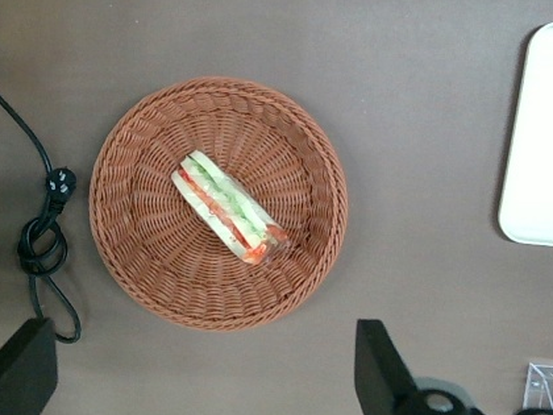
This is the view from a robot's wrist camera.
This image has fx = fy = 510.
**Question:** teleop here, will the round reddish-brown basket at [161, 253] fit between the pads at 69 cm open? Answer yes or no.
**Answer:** Yes

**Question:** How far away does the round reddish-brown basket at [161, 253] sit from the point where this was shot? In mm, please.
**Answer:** 631

